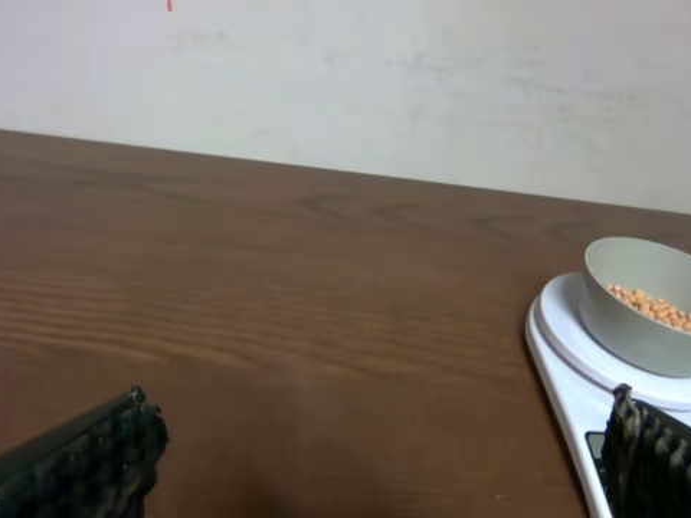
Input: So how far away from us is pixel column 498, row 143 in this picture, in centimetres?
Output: Roughly 58.1 cm from the viewpoint.
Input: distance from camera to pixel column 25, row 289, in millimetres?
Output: Its depth is about 361 mm.
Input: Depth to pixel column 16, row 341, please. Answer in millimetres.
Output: That's 319 mm.
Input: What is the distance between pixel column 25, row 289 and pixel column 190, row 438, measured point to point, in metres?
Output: Just about 0.189 m.
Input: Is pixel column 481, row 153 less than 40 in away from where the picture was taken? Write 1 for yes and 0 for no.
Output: 1
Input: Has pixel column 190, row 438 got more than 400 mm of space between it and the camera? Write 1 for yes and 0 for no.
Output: 0
